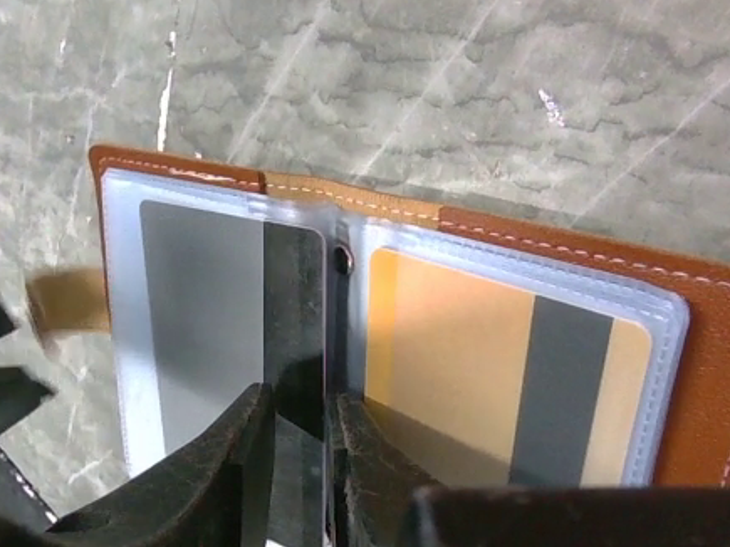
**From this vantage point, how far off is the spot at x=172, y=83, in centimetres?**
16.4 cm

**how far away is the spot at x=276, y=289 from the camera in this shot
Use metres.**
0.146 m

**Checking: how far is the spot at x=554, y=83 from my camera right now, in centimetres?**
10.8 cm

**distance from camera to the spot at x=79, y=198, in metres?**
0.204 m

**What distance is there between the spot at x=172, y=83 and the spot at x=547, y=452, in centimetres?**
12.2 cm

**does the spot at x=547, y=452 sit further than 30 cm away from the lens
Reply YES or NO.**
NO

